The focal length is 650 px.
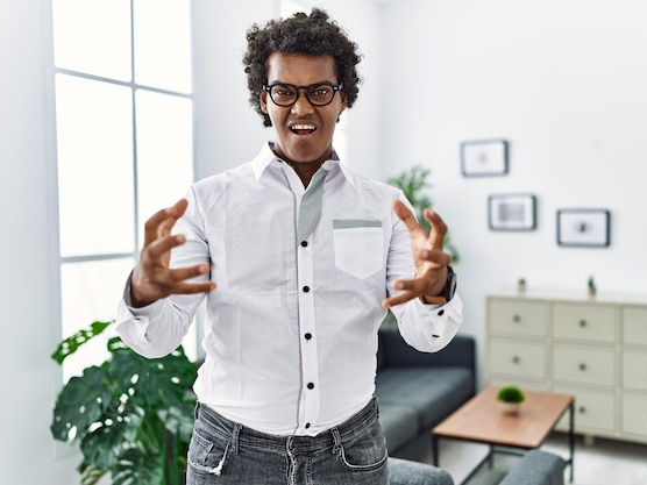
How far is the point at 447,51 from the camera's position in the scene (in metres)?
4.71

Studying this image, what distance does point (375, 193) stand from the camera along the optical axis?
1349 millimetres

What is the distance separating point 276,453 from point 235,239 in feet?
1.30

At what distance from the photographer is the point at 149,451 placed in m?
2.51

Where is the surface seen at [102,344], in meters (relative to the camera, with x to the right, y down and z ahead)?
(-0.93, 0.43, 2.77)

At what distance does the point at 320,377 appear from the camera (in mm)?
1195

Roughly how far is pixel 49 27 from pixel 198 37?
882 millimetres

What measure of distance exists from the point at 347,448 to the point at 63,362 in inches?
64.5

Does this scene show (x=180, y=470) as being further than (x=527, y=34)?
No

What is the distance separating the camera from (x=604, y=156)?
4.18 m

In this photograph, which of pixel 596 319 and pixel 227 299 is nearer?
pixel 227 299

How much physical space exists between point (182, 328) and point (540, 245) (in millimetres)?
3674

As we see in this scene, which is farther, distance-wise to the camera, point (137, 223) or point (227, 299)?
point (137, 223)

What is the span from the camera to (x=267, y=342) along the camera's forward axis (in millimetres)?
1188

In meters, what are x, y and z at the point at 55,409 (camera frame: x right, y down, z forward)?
(-0.97, 0.61, 2.38)

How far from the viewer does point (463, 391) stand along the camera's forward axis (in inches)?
164

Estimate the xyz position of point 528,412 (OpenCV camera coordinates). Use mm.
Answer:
(1054, 872, 3331)

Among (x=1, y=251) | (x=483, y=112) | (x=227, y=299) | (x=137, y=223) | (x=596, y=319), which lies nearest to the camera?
(x=227, y=299)

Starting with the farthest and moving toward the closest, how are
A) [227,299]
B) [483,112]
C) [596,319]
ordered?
1. [483,112]
2. [596,319]
3. [227,299]

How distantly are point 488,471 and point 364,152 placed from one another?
246 cm

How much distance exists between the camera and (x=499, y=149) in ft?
14.7

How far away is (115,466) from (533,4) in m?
3.79

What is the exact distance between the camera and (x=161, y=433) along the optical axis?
8.43 feet
